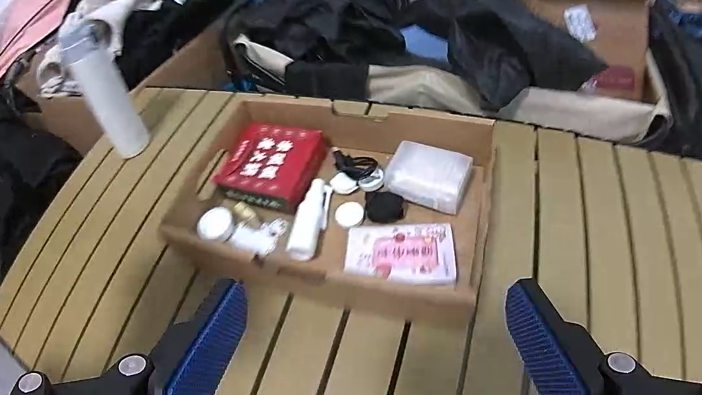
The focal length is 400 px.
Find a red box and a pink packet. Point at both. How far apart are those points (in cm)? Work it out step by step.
Red box: pixel (271, 161), depth: about 45.3 cm
Pink packet: pixel (402, 254), depth: about 37.4 cm
Gap across the image: about 17.4 cm
Depth gap = 45.3 - 37.4 = 7.9 cm
Distance = sqrt(gap across the image^2 + depth gap^2) = sqrt(17.4^2 + 7.9^2) = 19.1 cm
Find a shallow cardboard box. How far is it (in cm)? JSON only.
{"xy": [332, 280], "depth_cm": 31.3}
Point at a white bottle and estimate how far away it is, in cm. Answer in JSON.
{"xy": [310, 219], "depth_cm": 40.4}
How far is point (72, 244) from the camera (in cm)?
43.3
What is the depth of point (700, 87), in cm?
43.3
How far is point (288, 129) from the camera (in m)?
0.483
